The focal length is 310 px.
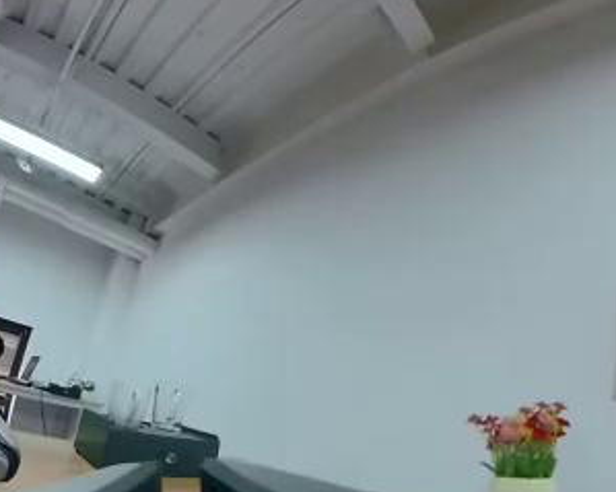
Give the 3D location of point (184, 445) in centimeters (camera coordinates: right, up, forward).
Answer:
(-19.2, -34.9, 44.0)

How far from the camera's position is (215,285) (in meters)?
2.06

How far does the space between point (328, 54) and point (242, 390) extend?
2086 mm

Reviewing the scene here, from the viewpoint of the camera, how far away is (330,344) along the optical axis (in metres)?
1.41

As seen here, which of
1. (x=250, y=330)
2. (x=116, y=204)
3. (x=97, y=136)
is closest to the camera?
(x=250, y=330)

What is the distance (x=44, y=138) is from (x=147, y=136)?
2.409 feet

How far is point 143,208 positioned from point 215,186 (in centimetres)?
139.5

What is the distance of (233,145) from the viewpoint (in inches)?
97.41

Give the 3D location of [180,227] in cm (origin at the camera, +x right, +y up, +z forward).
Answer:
(-115.8, 20.4, 275.5)

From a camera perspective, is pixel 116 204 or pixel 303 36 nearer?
pixel 303 36

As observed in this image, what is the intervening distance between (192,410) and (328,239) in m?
1.29

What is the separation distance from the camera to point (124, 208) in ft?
10.49

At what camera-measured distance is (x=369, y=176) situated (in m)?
1.70

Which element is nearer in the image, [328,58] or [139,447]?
[139,447]

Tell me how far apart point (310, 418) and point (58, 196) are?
9.237 feet

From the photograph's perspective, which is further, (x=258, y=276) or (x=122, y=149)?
(x=122, y=149)

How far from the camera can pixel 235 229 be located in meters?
2.21

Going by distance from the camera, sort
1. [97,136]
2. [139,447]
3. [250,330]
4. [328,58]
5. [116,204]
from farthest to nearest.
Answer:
[116,204], [97,136], [328,58], [250,330], [139,447]

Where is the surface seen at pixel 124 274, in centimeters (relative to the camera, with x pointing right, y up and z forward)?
(-192.2, -26.0, 291.4)

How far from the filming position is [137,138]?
94.09 inches

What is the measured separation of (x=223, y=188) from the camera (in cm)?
244.6

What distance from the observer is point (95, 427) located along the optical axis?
35.9 centimetres

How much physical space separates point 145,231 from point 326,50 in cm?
241.7
